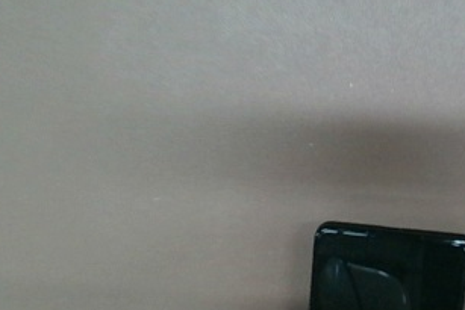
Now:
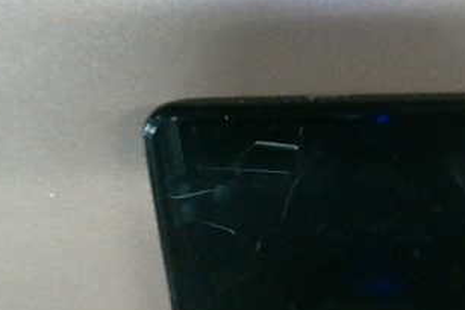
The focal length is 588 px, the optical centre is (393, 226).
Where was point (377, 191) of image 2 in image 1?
[422, 270]
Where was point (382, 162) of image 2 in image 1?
[426, 258]
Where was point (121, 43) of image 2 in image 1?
[322, 192]
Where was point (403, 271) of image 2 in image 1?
[427, 306]
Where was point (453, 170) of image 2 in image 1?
[455, 266]
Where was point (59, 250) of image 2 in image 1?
[267, 275]
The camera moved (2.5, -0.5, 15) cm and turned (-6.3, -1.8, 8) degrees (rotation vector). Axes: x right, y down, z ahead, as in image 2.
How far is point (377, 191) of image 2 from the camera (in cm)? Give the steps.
In image 1: (422, 270)
Lens distortion: small
With the camera's turn undone = (422, 270) rotated by (6.3, 1.8, -8) degrees = (442, 200)
Disparity in x = 442 - 377 = 65 px
Pixels from centre = 442 - 393 = 49 px
Depth = (focal length * move right - pixels from centre * move ahead) / disparity = (588 * 2.5 - 49 * 15) / 65 = (1470 - 735) / 65 = 735 / 65 = 11.3 cm
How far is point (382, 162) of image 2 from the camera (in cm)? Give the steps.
In image 1: (426, 258)
Lens distortion: small
With the camera's turn undone = (426, 258) rotated by (6.3, 1.8, -8) degrees = (444, 187)
Disparity in x = 444 - 382 = 62 px
Pixels from centre = 444 - 393 = 51 px
Depth = (focal length * move right - pixels from centre * move ahead) / disparity = (588 * 2.5 - 51 * 15) / 62 = (1470 - 765) / 62 = 705 / 62 = 11.4 cm
